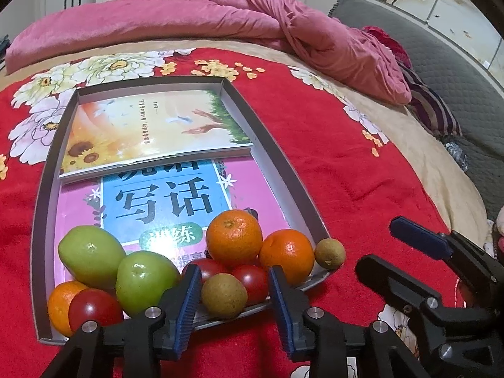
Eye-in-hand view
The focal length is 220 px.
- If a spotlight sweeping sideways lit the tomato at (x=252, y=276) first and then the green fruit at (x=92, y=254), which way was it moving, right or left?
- left
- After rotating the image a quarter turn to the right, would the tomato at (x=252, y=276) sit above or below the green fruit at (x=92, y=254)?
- below
